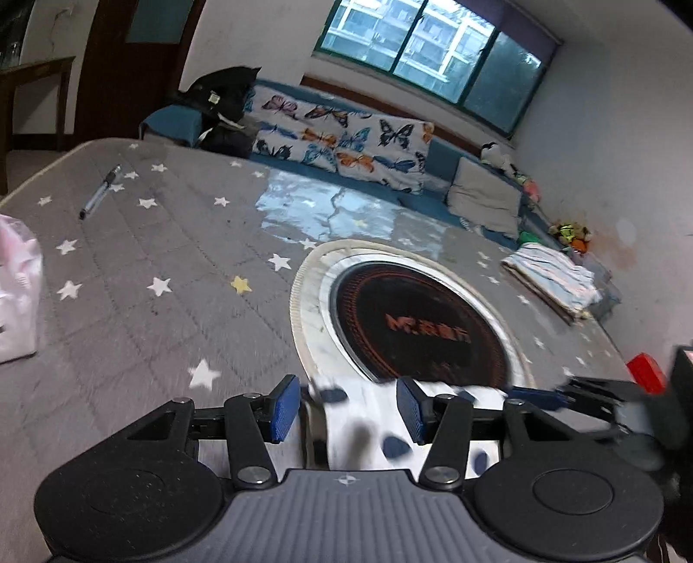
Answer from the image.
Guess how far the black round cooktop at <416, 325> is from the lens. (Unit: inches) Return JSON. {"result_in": 13.7}
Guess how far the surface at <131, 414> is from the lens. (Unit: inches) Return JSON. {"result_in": 6.4}
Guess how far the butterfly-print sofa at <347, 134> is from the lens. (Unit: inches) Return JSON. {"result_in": 65.5}
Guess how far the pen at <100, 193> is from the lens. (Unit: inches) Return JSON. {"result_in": 11.8}
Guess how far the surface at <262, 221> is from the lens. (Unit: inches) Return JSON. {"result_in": 15.0}
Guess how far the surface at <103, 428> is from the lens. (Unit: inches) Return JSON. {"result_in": 5.7}
